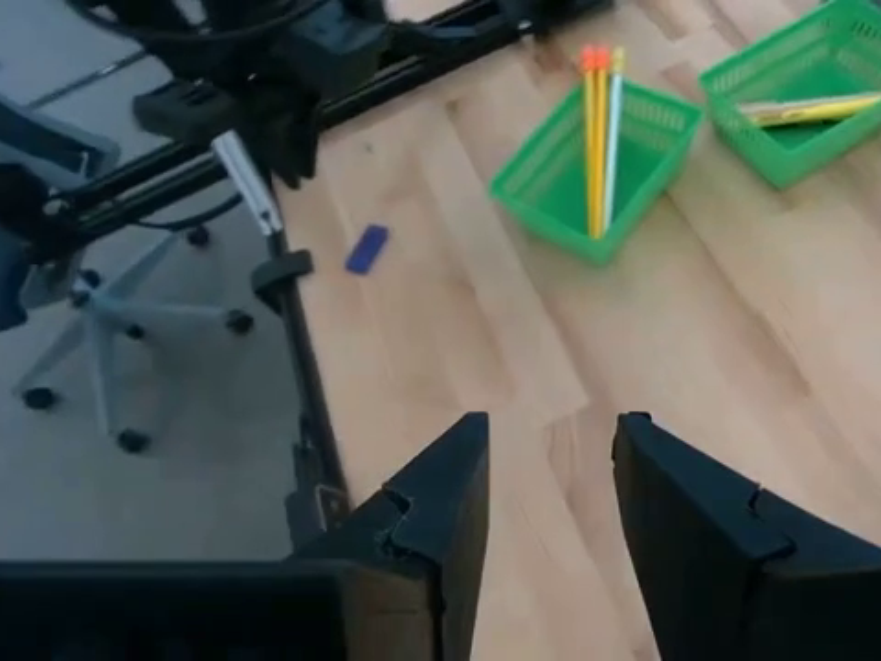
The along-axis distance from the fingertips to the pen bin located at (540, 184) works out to 438 millimeters.
